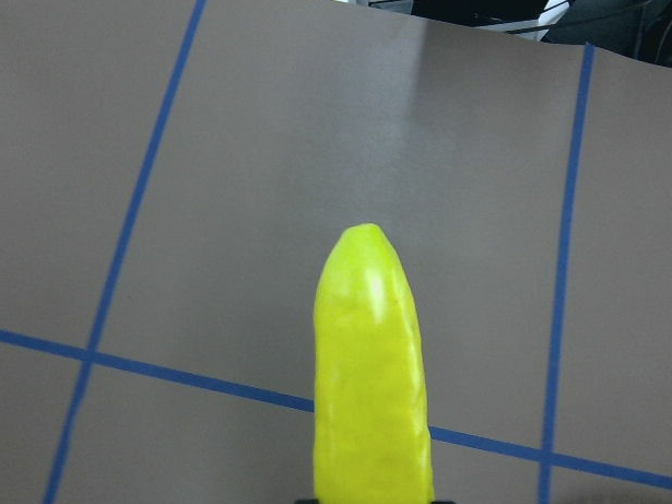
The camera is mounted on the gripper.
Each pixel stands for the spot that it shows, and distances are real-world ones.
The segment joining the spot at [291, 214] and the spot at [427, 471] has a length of 35cm.
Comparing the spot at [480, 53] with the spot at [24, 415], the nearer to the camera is the spot at [24, 415].
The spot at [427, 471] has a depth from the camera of 15cm.
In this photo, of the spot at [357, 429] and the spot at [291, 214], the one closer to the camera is the spot at [357, 429].
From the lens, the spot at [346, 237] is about 17cm away.
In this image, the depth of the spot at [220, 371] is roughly 44cm.
